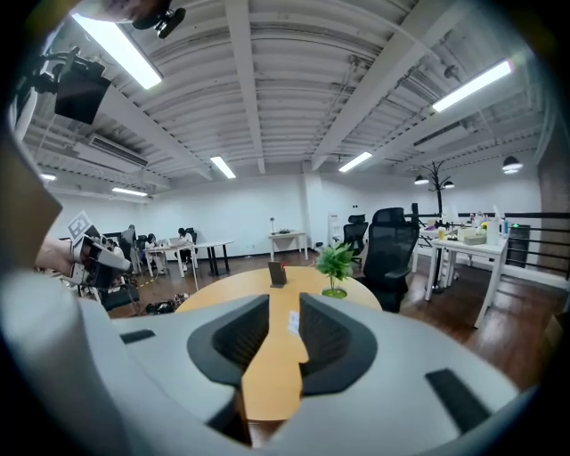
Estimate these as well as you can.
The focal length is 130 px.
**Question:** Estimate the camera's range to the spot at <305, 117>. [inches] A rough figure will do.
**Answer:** 84 in

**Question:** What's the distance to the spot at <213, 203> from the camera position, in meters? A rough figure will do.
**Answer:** 4.12 m

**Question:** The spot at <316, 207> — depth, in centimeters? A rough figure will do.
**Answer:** 424 cm

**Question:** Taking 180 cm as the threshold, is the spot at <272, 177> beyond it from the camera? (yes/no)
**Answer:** yes

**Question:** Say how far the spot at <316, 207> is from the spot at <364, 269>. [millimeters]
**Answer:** 3202 mm

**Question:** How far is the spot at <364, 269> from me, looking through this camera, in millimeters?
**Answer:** 1225 mm

